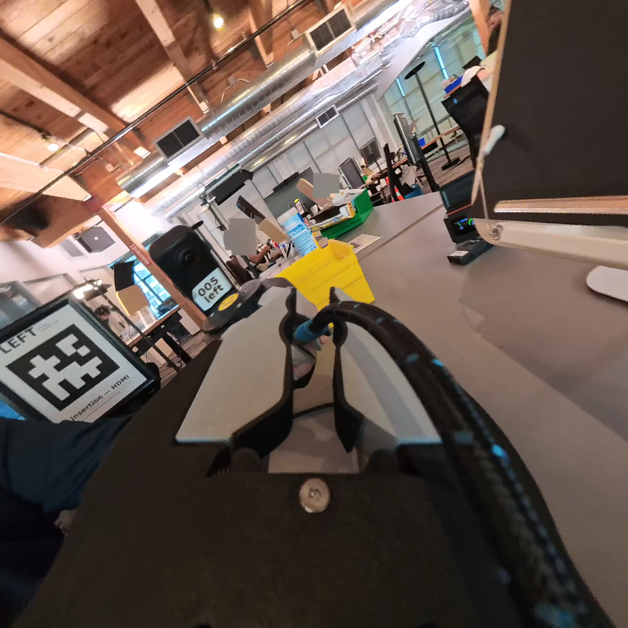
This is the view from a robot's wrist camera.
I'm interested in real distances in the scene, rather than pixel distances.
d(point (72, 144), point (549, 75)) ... 5415 millimetres.
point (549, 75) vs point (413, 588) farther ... Point (549, 75).
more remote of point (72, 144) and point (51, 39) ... Point (72, 144).
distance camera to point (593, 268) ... 245 millimetres.
